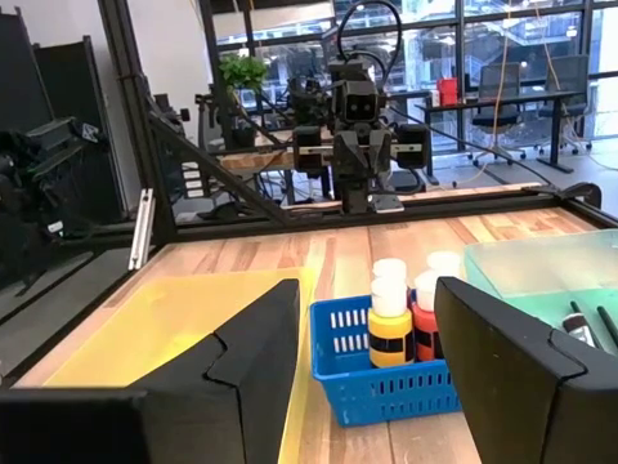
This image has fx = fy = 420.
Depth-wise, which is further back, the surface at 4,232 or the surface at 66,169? the surface at 66,169
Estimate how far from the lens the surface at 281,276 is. Its depth is about 457 mm.
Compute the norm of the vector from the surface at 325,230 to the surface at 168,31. About 3078 mm.
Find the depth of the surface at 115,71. Close to 703 mm.
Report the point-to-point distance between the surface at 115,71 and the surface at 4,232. Roughly 314 mm in a straight line.
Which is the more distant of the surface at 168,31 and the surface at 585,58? The surface at 585,58 lies farther out.
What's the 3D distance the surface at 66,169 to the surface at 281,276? roughly 639 mm
